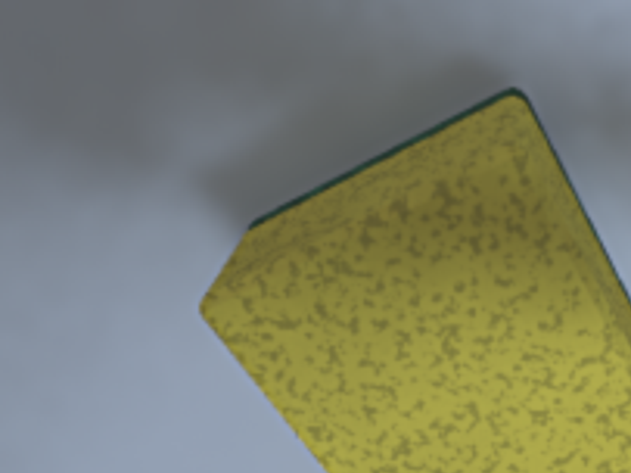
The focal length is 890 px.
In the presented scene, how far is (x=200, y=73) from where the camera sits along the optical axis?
201 mm

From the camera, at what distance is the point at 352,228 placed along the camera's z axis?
0.17 meters

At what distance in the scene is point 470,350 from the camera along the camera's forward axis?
6.67 inches

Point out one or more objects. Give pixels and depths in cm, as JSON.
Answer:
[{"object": "sponge", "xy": [474, 374], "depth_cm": 17.2}]

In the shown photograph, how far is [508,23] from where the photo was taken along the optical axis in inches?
7.20
